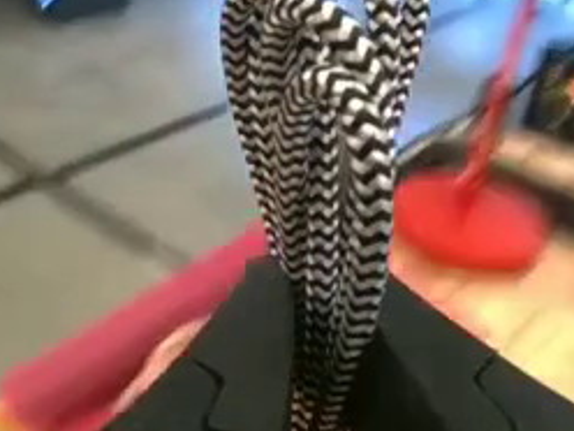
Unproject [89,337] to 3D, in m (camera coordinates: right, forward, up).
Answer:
(-0.121, 0.458, -0.074)

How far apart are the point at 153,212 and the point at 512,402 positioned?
2242 millimetres

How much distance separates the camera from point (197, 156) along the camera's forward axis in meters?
2.61

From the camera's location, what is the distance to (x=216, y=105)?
2.98m

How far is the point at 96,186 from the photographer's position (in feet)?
7.67

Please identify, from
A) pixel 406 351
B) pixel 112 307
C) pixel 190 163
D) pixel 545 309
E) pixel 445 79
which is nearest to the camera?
pixel 406 351

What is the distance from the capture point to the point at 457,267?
2.217 ft

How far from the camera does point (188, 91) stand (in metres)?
3.08

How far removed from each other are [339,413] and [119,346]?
400 millimetres

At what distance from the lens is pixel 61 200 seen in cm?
224.5

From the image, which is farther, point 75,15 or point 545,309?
point 75,15

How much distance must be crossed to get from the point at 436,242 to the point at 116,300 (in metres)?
1.36

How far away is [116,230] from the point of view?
2157 millimetres

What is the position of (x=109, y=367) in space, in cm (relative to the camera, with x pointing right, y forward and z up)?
(-11.1, 46.9, -9.4)

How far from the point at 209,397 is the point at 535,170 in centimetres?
82.1

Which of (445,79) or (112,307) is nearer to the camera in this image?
(112,307)

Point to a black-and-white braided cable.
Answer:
(320, 70)

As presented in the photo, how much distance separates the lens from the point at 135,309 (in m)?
0.49
